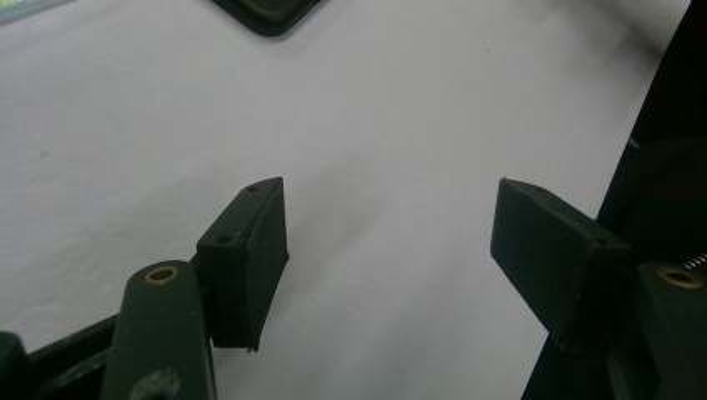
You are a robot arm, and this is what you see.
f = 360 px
Query: Work out how far the spot at pixel (542, 87) is from the camera's viewpoint. I need it in metres. Roughly is fine.
Result: 0.24 m
Query: Which is further off, the spot at pixel (572, 219) or the spot at pixel (377, 329)?
Result: The spot at pixel (377, 329)
Query: Okay, the spot at pixel (417, 320) versus the spot at pixel (22, 284): which one's closer to the camera?
Result: The spot at pixel (22, 284)
Query: Which is nearer to the camera, would you say: the spot at pixel (200, 290) or the spot at pixel (462, 55)?
Result: The spot at pixel (200, 290)
